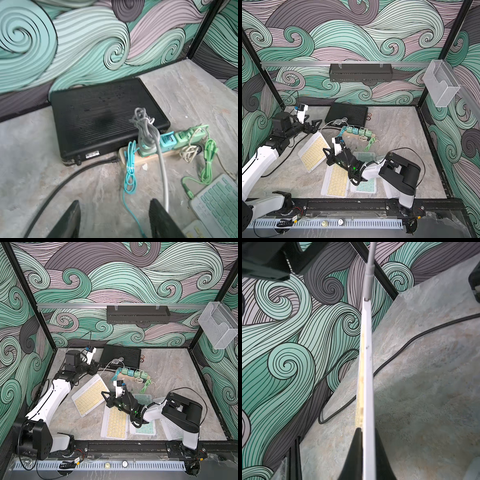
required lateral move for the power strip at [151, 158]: Right.
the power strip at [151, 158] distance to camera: 36 cm.
